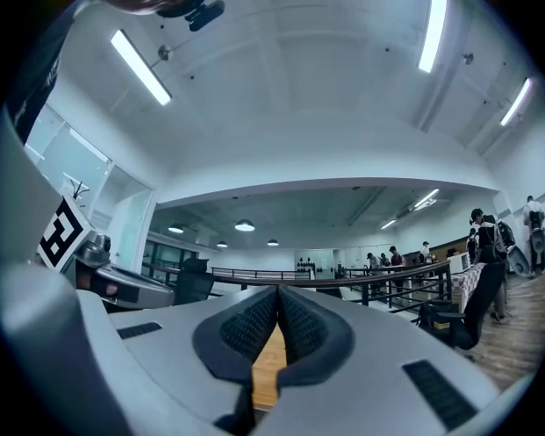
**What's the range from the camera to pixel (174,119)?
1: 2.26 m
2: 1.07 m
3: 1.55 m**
1: 2.26 m

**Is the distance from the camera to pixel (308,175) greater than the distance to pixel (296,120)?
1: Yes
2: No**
2: No

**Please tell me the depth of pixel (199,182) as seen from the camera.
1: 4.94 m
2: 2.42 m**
2: 2.42 m

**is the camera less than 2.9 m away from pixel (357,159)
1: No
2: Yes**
2: Yes

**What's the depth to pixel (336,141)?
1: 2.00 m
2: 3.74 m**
1: 2.00 m

